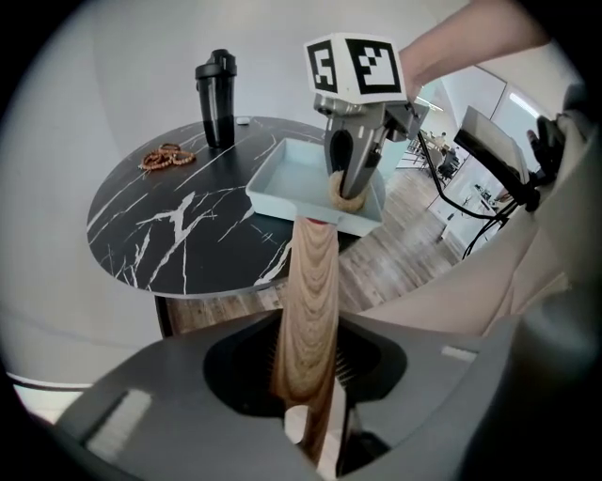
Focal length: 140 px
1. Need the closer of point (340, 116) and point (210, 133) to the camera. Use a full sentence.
In the depth comparison of point (340, 116) and point (210, 133), the closer one is point (340, 116).
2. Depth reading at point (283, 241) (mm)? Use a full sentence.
Point (283, 241) has a depth from the camera of 161 mm.
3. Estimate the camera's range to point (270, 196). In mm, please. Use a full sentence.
From the viewpoint of this photo, point (270, 196) is 149 mm away.
